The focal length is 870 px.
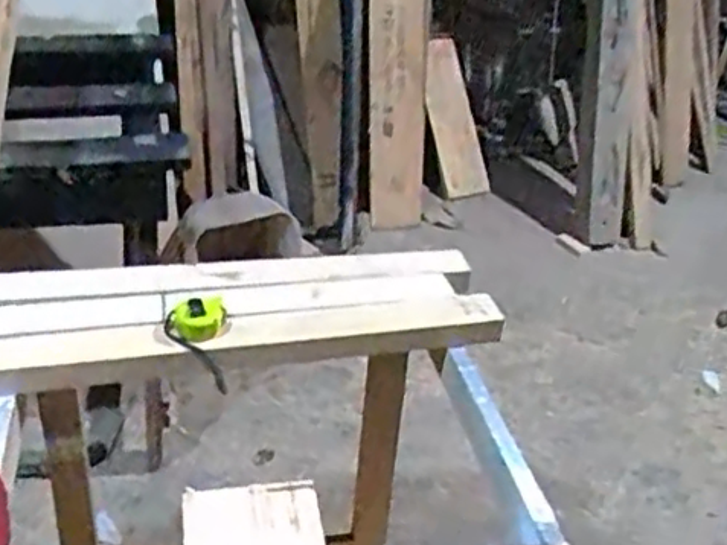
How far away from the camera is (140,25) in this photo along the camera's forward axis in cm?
269.2

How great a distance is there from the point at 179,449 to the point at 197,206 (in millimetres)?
1098

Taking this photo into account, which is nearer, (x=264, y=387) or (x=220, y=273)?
(x=220, y=273)

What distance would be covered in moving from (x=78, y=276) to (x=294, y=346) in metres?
0.353

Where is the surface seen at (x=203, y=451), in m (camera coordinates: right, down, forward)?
(-0.387, 0.433, 2.089)

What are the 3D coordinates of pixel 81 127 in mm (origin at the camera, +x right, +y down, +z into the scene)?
(-655, -338, 1997)

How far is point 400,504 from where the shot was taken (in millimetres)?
2082

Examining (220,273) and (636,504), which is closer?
(220,273)

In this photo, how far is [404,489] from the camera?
2.091 meters

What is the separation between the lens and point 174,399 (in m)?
2.183

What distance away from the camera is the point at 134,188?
1650 mm

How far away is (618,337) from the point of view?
8.490 feet

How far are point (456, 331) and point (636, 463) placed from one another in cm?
112.6

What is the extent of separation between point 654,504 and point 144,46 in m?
1.758

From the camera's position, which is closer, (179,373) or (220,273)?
(220,273)

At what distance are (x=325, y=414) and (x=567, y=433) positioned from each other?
1.986ft

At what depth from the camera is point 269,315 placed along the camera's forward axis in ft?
3.692

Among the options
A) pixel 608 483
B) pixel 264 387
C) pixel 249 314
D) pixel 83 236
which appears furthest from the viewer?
pixel 264 387

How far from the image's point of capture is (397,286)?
3.890 feet

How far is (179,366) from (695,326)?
61.09 inches

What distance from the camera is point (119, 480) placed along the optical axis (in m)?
1.935

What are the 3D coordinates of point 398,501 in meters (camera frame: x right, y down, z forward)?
(0.084, 0.550, 2.084)

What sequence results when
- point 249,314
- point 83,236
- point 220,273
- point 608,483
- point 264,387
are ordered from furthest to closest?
point 264,387, point 608,483, point 83,236, point 220,273, point 249,314
